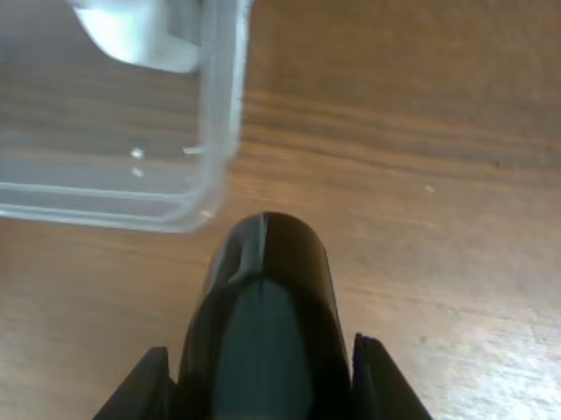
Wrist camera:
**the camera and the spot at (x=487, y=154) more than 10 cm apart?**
Yes.

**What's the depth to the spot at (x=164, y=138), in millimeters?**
Approximately 290 mm.

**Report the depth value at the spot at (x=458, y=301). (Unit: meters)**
Approximately 0.295 m.

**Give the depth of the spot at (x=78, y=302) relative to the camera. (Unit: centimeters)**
Approximately 32.3 cm.

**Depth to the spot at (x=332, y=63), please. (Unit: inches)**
Approximately 10.7 in.

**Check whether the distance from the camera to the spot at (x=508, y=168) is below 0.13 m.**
No.

